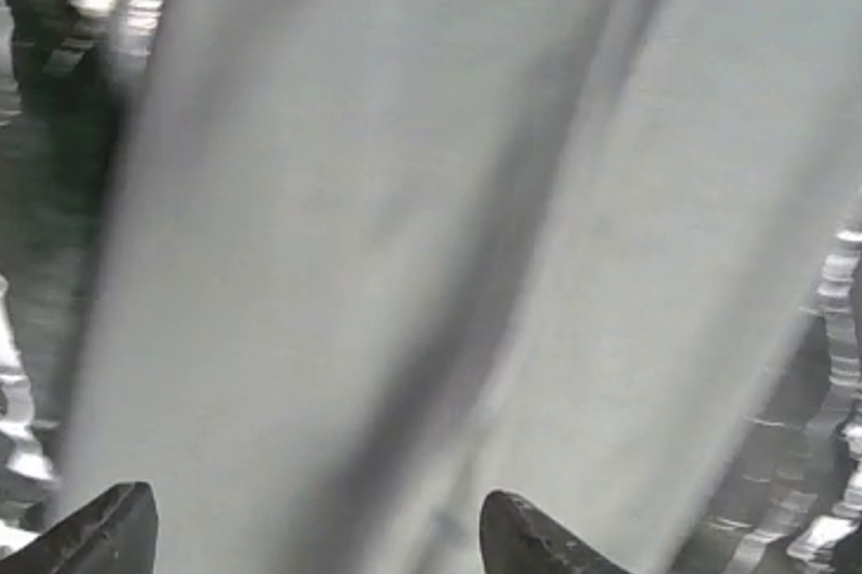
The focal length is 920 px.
[INFO] lateral correction for the grey cloth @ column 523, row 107: 49 mm right
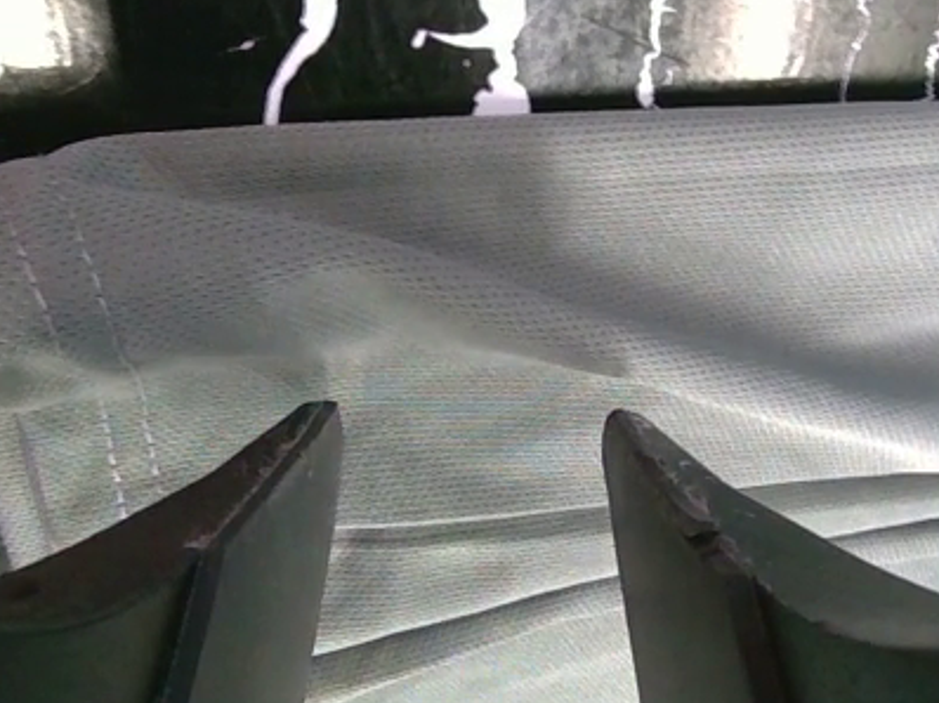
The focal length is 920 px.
[INFO] lateral correction for the grey cloth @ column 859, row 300: 69 mm right
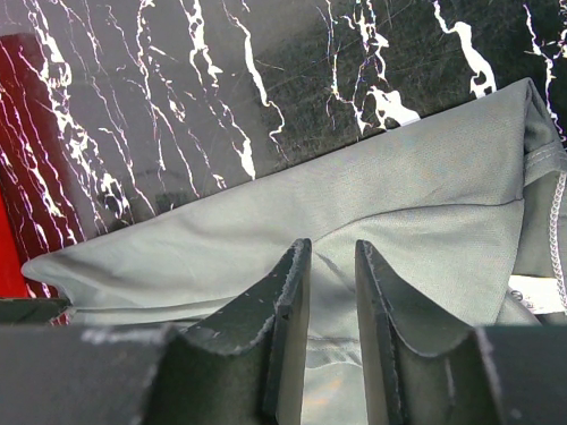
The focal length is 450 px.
[INFO] lateral correction for the grey cloth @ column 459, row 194: 69 mm right
